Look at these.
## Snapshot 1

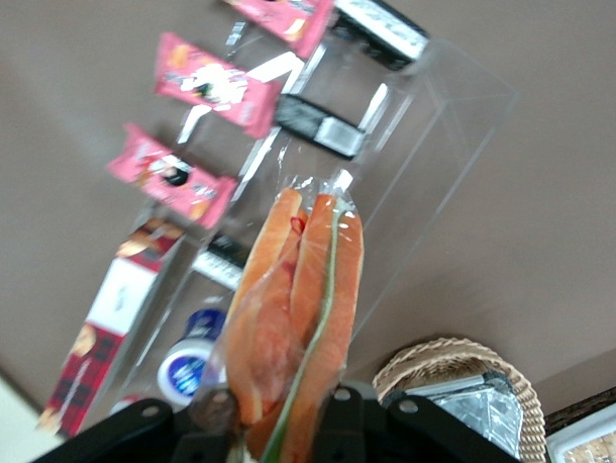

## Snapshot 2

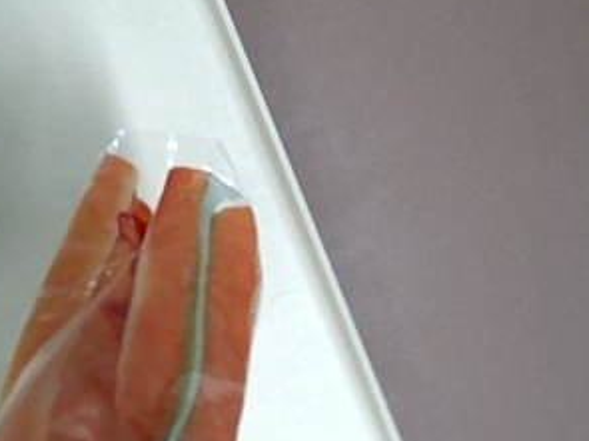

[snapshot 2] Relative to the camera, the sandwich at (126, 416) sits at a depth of 12.4 centimeters.
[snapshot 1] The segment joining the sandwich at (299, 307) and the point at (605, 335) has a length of 58.4 centimeters.
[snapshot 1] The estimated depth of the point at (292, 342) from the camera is 11.8 centimeters.
